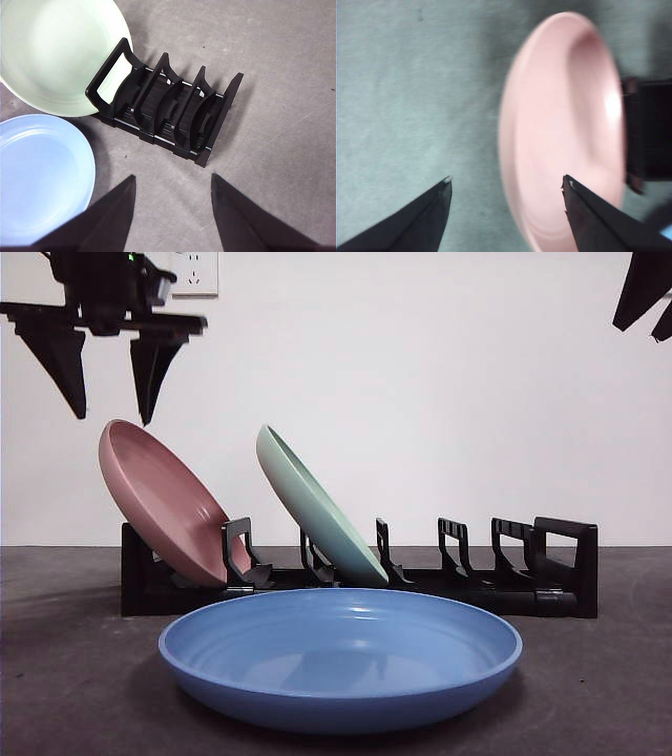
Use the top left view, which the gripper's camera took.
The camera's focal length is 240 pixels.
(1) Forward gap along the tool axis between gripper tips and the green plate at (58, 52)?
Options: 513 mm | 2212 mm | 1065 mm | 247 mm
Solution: 247 mm
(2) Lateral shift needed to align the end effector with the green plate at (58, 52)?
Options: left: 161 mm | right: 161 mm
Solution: left: 161 mm
